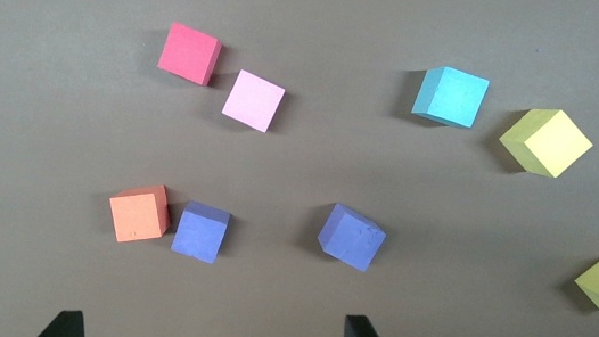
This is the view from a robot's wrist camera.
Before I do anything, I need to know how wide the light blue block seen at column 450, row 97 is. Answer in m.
Approximately 0.074 m.
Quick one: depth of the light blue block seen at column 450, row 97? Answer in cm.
Approximately 54.4 cm.
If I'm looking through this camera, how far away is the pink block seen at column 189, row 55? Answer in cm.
Approximately 54.3 cm.
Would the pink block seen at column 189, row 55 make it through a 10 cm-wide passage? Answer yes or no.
Yes.
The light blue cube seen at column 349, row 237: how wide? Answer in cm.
Approximately 7.3 cm.
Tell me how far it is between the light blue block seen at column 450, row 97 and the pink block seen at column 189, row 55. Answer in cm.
Approximately 32.7 cm.
